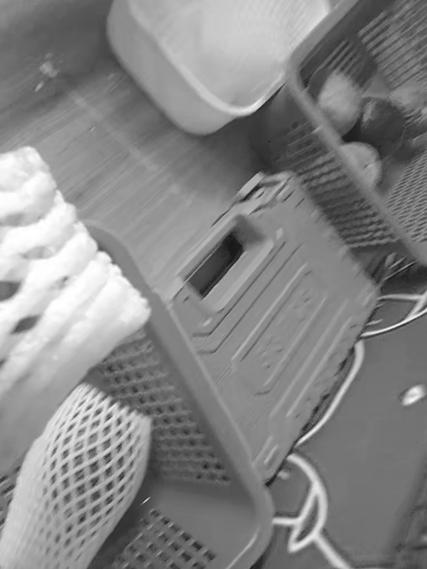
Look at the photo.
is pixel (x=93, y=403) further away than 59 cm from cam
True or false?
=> false
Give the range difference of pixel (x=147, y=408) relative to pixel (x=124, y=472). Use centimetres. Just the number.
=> 4.2
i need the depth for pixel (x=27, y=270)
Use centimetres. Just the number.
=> 7.6
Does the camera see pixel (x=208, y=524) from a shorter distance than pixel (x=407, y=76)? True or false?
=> true
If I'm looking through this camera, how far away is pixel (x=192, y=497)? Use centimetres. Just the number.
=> 32.1
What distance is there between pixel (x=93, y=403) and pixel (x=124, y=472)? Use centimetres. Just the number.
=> 5.4
